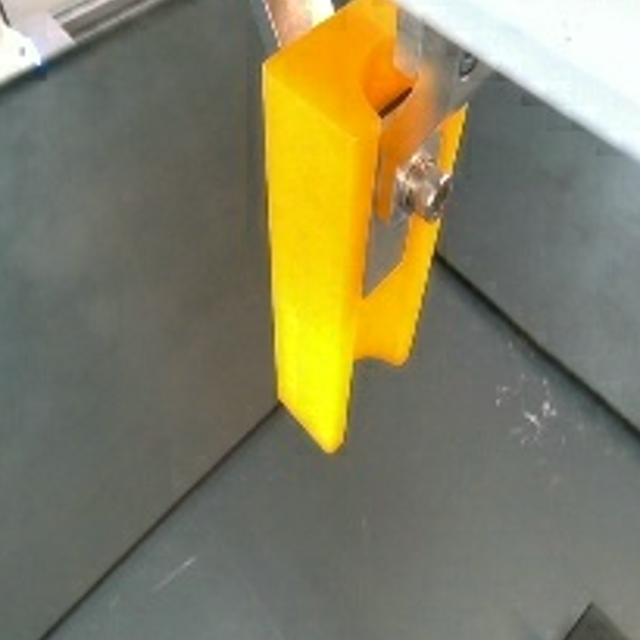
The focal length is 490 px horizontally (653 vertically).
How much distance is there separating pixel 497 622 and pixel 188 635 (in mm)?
188

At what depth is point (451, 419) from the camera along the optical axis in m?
0.360

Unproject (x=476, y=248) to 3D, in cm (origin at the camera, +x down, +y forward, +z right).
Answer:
(-4.5, 41.0, 13.0)

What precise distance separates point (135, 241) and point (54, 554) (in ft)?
0.490

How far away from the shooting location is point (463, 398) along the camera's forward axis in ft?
1.209

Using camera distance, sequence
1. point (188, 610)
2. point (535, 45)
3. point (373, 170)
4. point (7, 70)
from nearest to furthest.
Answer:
1. point (535, 45)
2. point (373, 170)
3. point (188, 610)
4. point (7, 70)

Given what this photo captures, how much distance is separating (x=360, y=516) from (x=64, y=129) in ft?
0.846

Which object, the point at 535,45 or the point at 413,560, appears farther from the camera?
the point at 413,560

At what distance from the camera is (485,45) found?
0.075 meters

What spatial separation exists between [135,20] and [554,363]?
0.350 m

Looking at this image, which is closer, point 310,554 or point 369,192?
point 369,192

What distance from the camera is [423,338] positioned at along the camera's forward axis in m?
0.395

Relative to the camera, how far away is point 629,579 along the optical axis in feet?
1.001

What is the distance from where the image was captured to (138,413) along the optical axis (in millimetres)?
308

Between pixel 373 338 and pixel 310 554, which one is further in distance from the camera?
pixel 310 554

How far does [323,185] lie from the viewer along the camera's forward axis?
4.72 inches

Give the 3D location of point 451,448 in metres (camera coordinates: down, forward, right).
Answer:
(0.069, 0.349, 0.094)

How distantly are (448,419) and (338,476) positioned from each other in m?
0.088

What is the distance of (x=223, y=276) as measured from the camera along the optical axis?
335 mm

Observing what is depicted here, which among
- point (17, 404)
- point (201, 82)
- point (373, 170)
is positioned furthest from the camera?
point (201, 82)

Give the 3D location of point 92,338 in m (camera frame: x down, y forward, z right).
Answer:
(0.009, 0.293, -0.138)

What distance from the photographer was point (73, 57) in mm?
287

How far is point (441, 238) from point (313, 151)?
329 mm
